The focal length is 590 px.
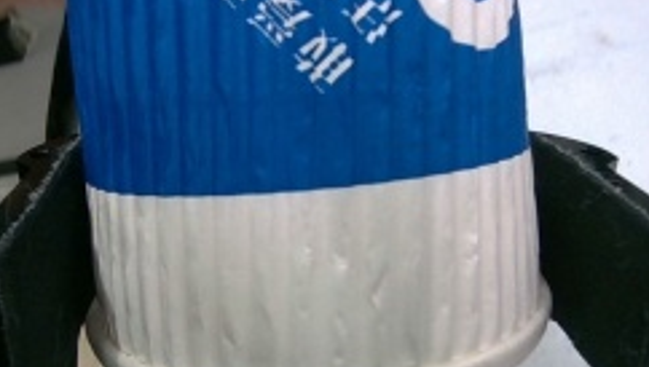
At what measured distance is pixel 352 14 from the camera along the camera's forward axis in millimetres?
71

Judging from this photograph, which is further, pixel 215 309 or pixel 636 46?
pixel 636 46

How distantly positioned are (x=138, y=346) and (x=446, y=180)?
0.163 feet

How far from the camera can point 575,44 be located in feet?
1.501

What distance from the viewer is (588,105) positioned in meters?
0.396

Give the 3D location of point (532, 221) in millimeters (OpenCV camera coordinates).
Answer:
(31, 6, 93)

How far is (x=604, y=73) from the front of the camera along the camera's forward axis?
16.70 inches

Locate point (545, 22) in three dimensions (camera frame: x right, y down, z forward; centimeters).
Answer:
(17.5, -12.8, 48.9)

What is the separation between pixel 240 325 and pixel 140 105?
0.032 meters

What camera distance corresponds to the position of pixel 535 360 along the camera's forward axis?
25.5 centimetres

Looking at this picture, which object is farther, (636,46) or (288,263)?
(636,46)

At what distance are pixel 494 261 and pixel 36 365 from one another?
2.58 inches

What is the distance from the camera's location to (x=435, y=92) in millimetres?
76

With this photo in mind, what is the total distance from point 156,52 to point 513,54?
4.8 centimetres

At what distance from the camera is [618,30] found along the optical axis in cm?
46.9

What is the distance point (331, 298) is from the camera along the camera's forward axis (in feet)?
0.251

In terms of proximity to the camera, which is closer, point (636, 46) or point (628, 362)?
point (628, 362)

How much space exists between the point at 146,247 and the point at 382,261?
3.2cm

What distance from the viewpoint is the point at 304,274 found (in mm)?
76

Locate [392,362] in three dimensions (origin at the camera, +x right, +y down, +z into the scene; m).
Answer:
(0.009, 0.024, 0.080)

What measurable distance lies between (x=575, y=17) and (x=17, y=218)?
1.647ft
